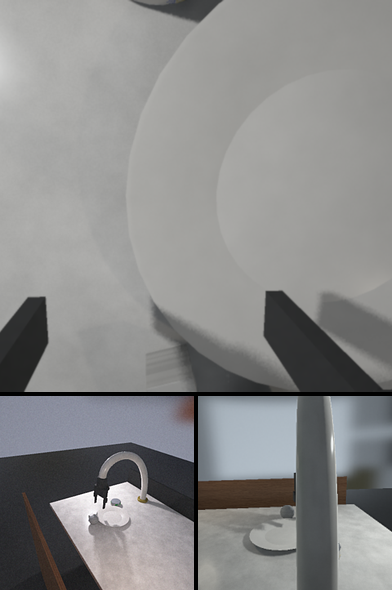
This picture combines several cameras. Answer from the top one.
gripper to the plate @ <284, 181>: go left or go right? Right.
